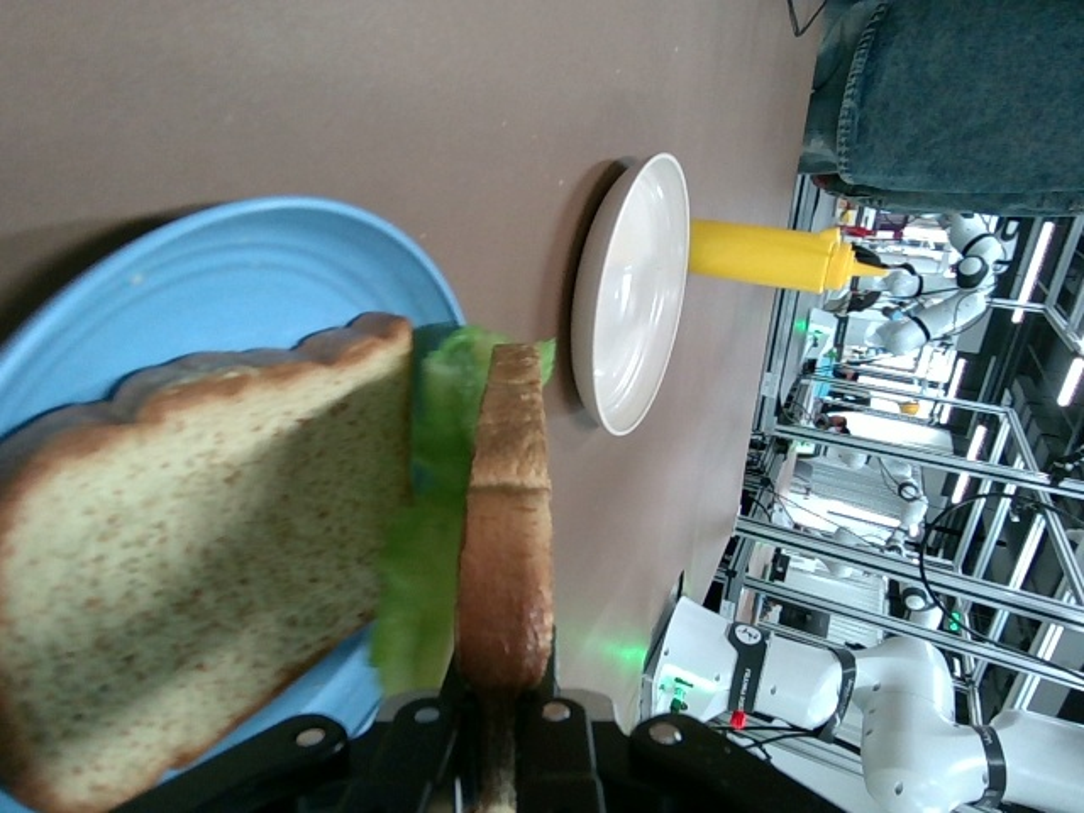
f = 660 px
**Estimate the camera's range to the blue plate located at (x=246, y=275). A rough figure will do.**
around 7 in

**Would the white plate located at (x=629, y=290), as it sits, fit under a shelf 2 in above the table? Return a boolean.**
true

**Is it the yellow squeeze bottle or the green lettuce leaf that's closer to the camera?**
the green lettuce leaf

